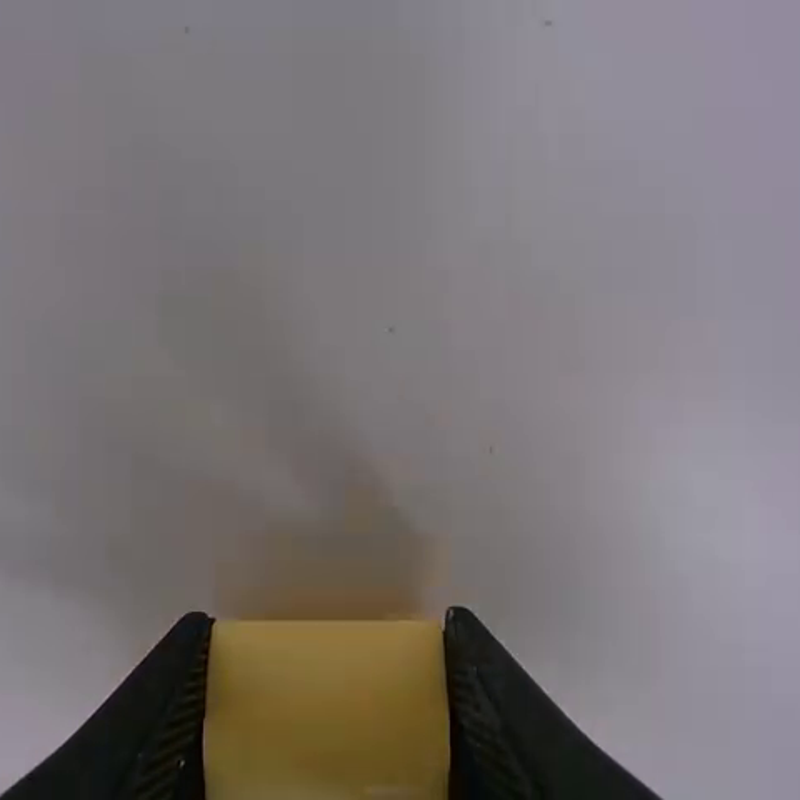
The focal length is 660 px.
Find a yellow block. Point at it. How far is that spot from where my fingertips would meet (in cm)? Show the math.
Where the fingertips would meet: at (325, 647), depth ≈ 9.5 cm
Yellow block: at (324, 709), depth ≈ 8.3 cm
Forward = object depth − fingertip depth = 8.3 − 9.5 = -1.2 cm
Right of the fingertips ≈ 0.0 cm
Down from the fingertips ≈ 0.3 cm
Total distance = √(forward² + right² + down²) = √((-1.2)² + 0.0² + 0.3²) = 1.2 cm
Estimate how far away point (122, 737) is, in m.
0.061
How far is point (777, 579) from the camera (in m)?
0.101
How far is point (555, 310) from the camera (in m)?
0.083
